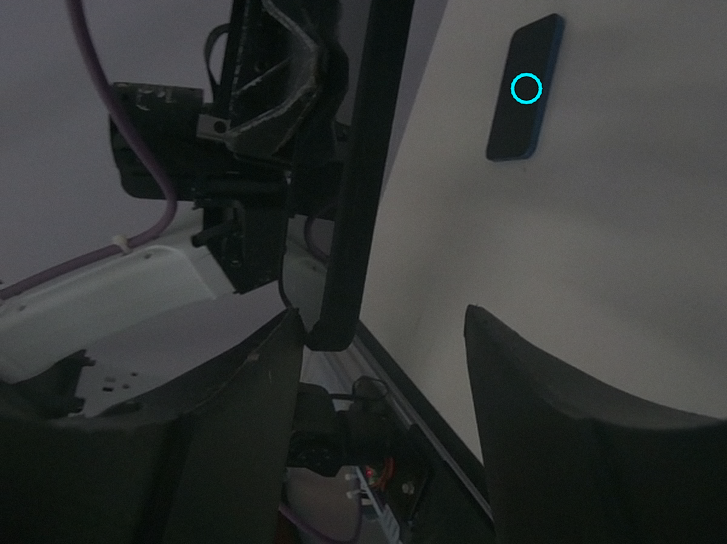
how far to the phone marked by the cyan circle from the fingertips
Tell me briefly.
That's about 40.5 centimetres.
